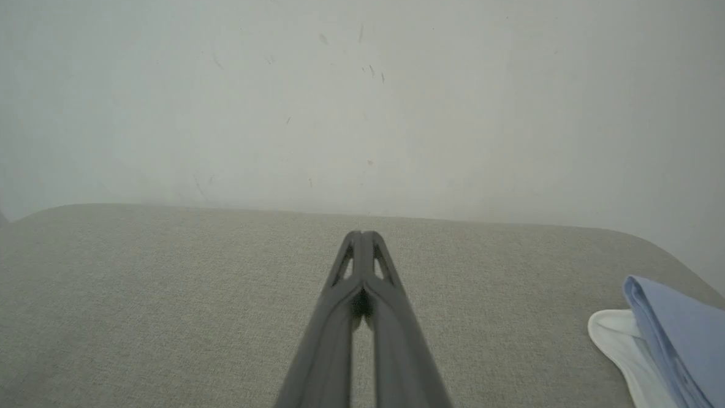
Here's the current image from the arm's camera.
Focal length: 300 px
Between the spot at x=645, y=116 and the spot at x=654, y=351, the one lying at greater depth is the spot at x=645, y=116.
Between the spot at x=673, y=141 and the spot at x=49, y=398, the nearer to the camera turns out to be the spot at x=49, y=398.
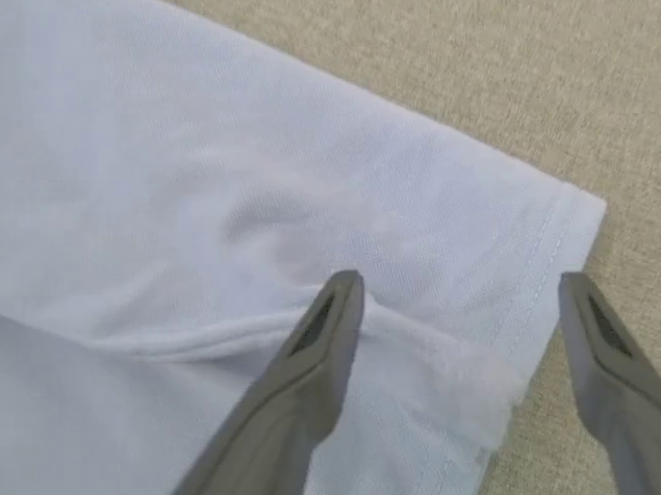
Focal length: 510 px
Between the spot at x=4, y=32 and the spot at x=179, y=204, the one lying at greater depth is the spot at x=4, y=32.
